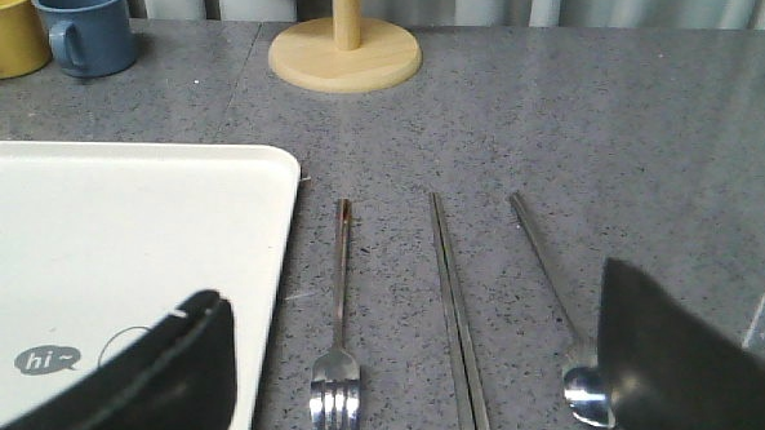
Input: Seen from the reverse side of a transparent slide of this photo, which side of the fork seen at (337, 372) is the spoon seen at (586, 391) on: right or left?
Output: left
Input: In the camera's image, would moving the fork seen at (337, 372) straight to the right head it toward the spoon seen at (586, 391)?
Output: yes
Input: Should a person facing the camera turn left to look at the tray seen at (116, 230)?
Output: no
